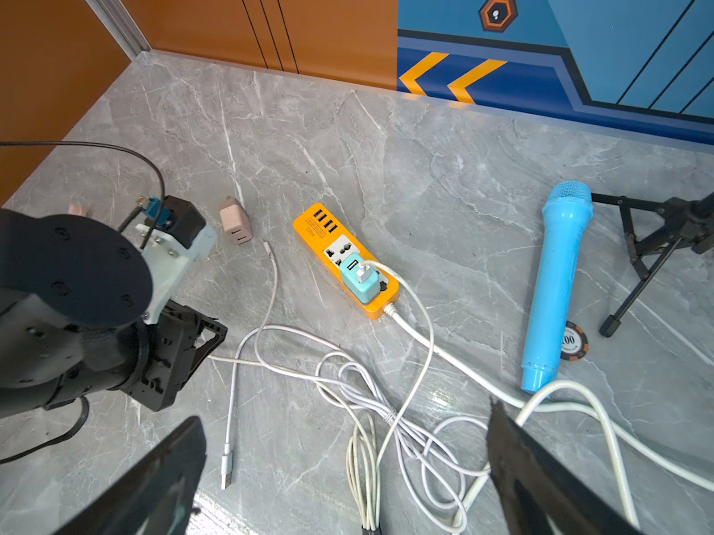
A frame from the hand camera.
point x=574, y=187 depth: 13.9 inches
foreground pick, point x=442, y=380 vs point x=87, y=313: point x=87, y=313
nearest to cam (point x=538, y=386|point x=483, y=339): point x=538, y=386
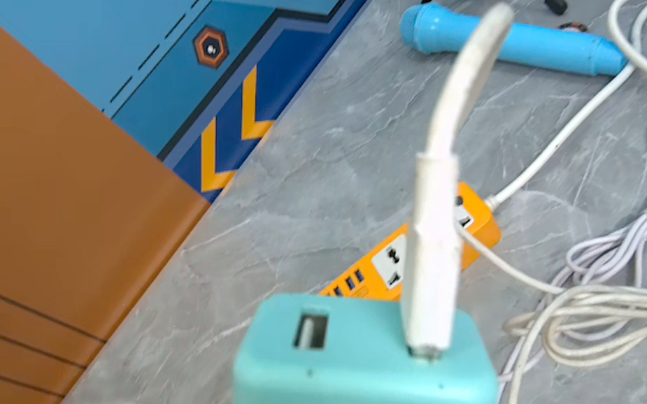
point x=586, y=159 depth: 14.4 inches
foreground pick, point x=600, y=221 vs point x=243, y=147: point x=600, y=221
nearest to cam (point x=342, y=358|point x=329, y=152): point x=342, y=358
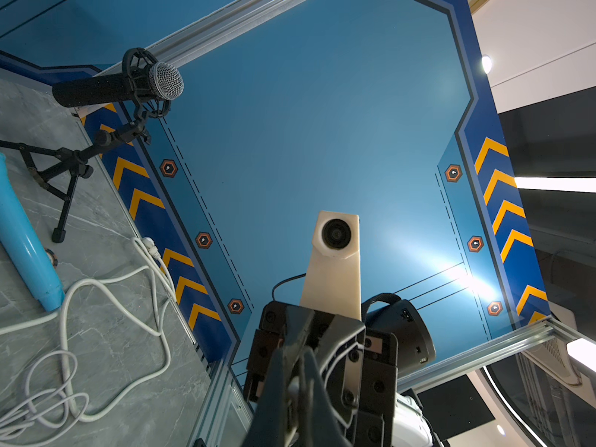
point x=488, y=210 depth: 26.2 inches
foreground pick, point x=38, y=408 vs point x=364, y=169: point x=38, y=408
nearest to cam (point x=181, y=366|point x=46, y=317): point x=46, y=317
